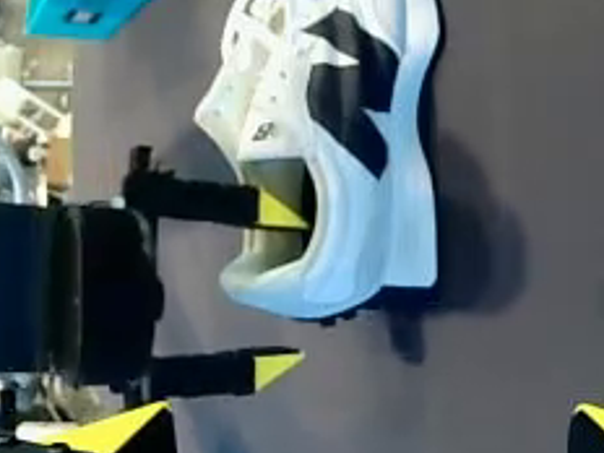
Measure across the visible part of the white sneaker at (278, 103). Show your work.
Real size ≈ 13.2 cm
Edges: (201, 102), (417, 105)
Size in pixels = sqrt((417 - 201)^2 + (105 - 102)^2) = 216 px
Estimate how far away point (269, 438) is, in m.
0.49
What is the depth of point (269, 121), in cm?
29.8
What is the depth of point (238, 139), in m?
0.31
